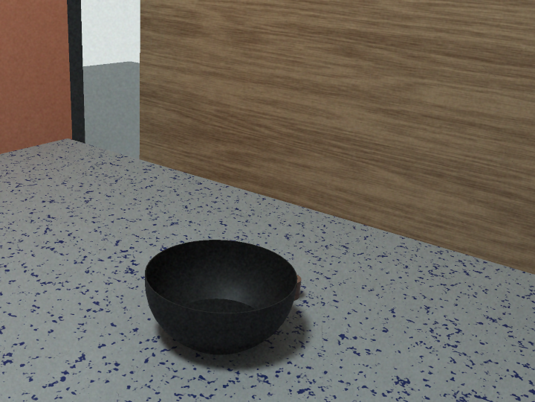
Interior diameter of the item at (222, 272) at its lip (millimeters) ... 154 mm
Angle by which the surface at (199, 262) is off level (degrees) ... 76 degrees
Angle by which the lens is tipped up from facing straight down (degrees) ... 69 degrees
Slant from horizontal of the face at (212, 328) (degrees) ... 83 degrees
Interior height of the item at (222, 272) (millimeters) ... 62 mm
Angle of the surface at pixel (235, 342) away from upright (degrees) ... 23 degrees
